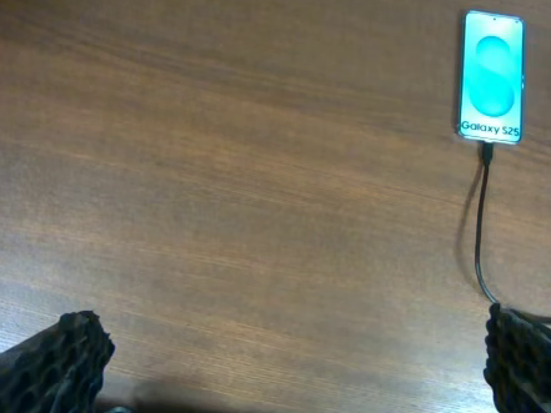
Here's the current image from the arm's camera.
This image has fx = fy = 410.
camera range to the phone - 44.1 centimetres.
the phone - width - 6.8 centimetres.
